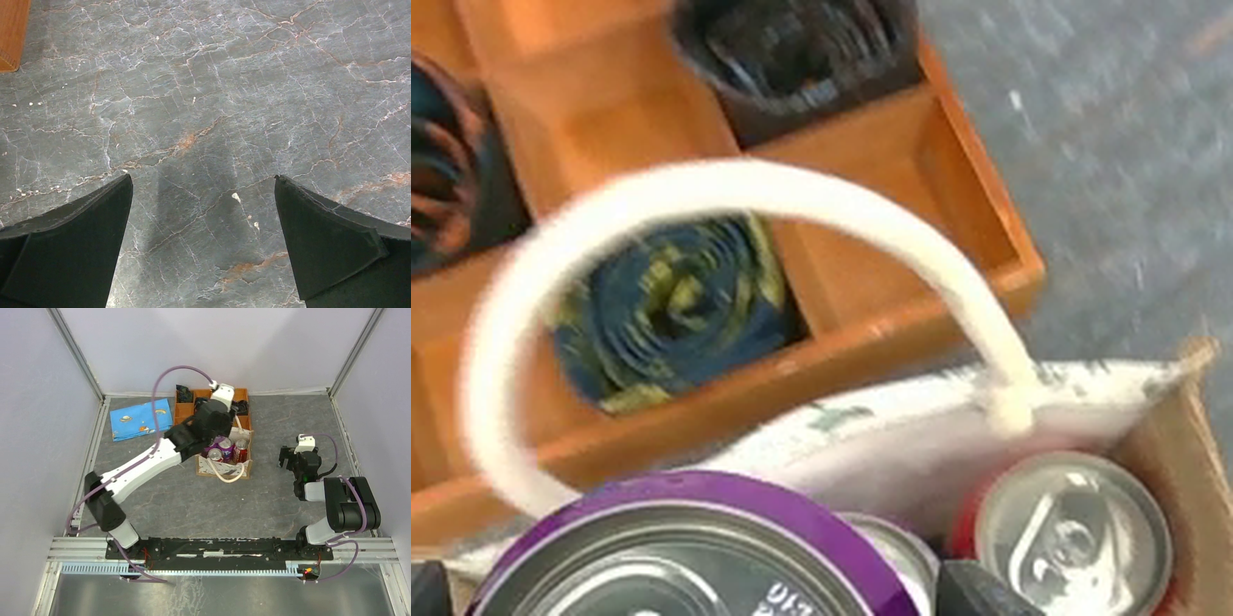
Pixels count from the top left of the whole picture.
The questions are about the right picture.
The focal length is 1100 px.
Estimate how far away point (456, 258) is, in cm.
42.4
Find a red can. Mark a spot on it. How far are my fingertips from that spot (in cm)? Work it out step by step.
Where the fingertips would meet: at (693, 587), depth ≈ 14.9 cm
Red can: at (1074, 544), depth ≈ 31.0 cm
Forward = object depth - fingertip depth = 31.0 - 14.9 = 16.1 cm
Right of the fingertips ≈ 10.5 cm
Down from the fingertips ≈ 0.9 cm
Total distance = √(forward² + right² + down²) = √(16.1² + 10.5² + 0.9²) = 19.2 cm
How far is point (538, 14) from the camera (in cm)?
51.2
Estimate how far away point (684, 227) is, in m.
0.428
